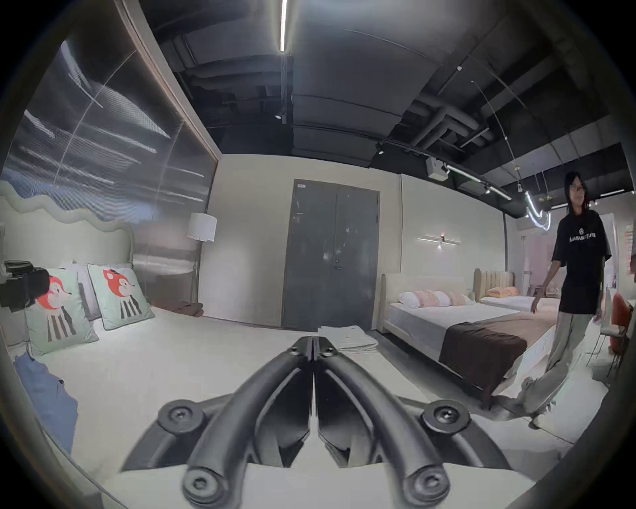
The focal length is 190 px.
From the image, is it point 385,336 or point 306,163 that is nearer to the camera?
point 385,336

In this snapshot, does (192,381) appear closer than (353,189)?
Yes

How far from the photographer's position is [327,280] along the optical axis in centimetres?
284.7

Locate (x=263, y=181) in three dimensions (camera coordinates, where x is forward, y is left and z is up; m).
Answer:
(2.825, 0.873, 1.166)

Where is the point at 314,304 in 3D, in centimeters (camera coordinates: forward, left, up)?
(279.7, 5.6, -75.9)

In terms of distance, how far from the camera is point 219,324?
109.7cm

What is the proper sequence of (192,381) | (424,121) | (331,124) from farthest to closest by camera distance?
(424,121), (331,124), (192,381)

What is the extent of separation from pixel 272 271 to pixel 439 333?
7.508 feet

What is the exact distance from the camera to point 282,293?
2.75 meters

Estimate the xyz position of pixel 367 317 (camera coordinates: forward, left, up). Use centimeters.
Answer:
(288.2, -80.2, -100.8)

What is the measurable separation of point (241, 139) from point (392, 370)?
3748mm

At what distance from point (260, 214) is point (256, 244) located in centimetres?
46.8

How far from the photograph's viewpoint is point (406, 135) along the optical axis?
3.00 m

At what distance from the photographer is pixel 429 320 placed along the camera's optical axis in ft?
5.50

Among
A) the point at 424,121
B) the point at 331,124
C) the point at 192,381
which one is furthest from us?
the point at 424,121

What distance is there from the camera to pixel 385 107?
1.65 meters

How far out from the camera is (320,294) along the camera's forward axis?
9.248 ft

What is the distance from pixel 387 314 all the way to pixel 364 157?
2523 mm

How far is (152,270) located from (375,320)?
3151 mm

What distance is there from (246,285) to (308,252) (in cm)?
106.0

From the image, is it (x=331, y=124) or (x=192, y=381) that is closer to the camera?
(x=192, y=381)

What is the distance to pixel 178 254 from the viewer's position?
6.561 feet

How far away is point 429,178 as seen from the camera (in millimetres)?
3230
